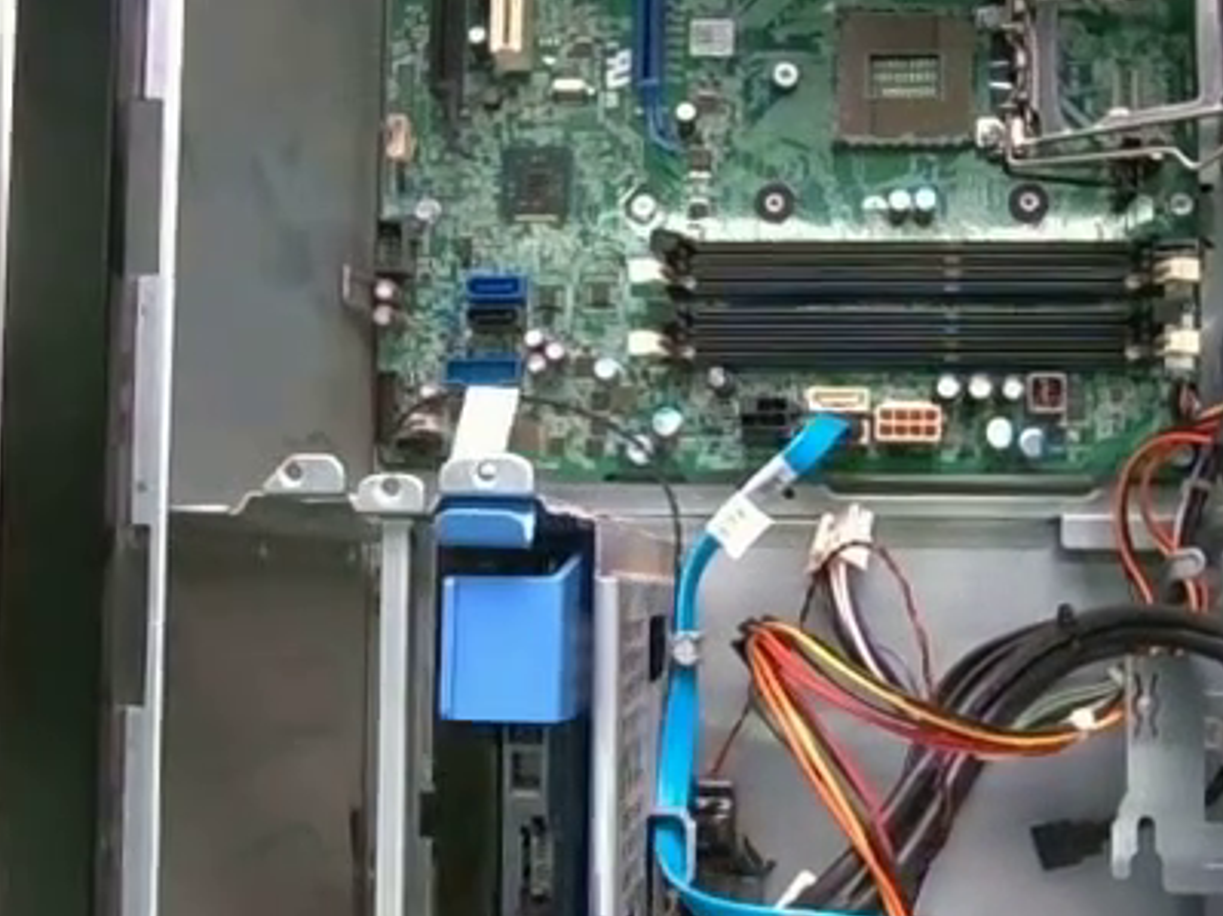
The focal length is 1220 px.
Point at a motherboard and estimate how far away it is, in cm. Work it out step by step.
Location: (795, 96)
Endpoints: (384, 137), (1209, 137)
Size in the image = 1209 - 384 = 825 px
Real size: about 24.0 cm
Distance = focal length * real size / size in the image = 1220 * 24.0 / 825 = 35.5 cm
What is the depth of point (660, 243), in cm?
33.9
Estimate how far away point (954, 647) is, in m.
0.362
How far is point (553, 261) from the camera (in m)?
0.362
